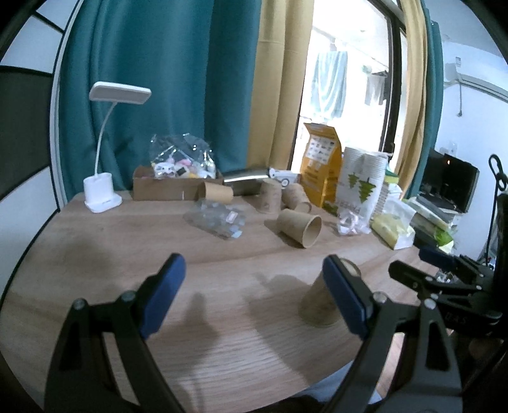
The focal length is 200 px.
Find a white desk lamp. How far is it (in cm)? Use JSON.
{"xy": [101, 198], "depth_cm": 40.5}
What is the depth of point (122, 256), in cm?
28.7
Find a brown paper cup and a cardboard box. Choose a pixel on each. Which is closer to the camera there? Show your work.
Brown paper cup: at (302, 227), depth ≈ 38.2 cm
Cardboard box: at (147, 188), depth ≈ 47.4 cm
Compare the depths: 38.2 < 47.4
Closer to the camera: brown paper cup
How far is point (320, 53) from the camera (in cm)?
135.8
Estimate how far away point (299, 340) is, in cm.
20.5
